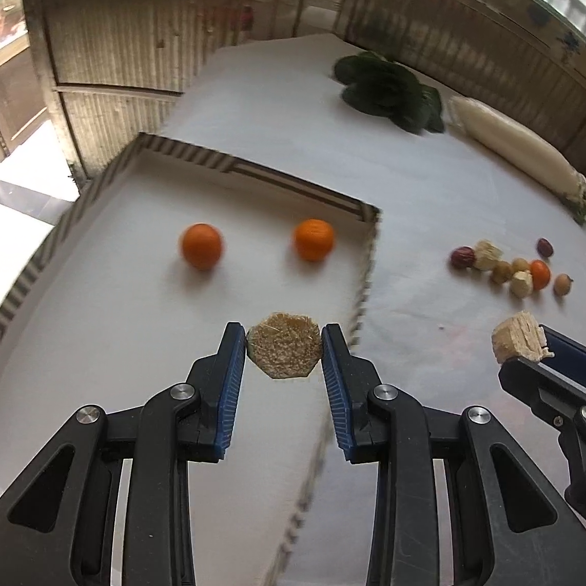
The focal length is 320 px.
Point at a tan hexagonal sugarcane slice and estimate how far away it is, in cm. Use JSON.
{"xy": [284, 352], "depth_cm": 11.2}
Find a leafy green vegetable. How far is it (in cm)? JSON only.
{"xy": [388, 88], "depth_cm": 37.7}
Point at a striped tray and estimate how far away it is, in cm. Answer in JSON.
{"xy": [193, 157], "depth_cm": 25.7}
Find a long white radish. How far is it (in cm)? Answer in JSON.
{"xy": [516, 147], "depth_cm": 37.0}
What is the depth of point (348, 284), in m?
0.241
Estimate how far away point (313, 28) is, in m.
0.496
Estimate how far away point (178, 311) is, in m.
0.209
